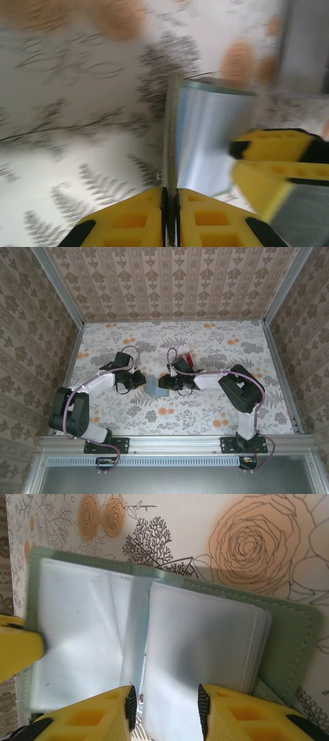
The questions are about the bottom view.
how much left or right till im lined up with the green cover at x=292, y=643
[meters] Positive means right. +0.046
